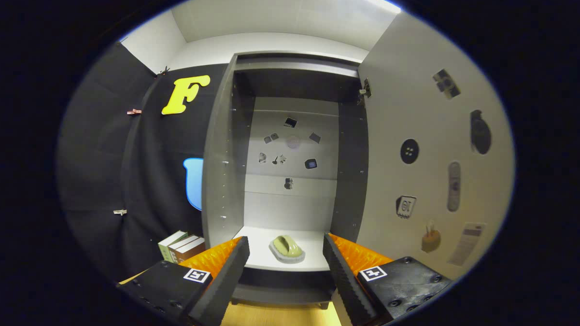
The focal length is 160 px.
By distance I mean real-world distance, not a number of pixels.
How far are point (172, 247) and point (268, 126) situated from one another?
2.039 ft

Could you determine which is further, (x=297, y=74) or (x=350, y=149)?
(x=350, y=149)

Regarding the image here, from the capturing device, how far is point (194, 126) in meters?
0.622

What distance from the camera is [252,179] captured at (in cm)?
59.4

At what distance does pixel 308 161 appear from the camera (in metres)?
0.610

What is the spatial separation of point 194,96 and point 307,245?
2.932 ft

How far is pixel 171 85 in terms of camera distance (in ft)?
1.965

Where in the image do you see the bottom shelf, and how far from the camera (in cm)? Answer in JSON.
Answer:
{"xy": [259, 260], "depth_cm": 31.3}

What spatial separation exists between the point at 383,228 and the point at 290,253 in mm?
231

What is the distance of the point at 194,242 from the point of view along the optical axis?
1.319 ft

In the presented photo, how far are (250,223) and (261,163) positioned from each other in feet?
0.913

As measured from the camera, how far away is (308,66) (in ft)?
1.084

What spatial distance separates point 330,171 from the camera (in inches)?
23.77

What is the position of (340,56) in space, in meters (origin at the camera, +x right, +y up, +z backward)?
(0.132, 0.322, -0.309)

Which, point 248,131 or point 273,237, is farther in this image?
point 248,131

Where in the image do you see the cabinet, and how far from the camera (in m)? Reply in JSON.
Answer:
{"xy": [225, 149], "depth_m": 0.362}

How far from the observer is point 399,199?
209 mm

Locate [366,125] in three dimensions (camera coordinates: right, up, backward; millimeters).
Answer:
(193, 111, -360)

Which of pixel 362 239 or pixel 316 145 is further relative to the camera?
pixel 316 145

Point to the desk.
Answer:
(274, 323)
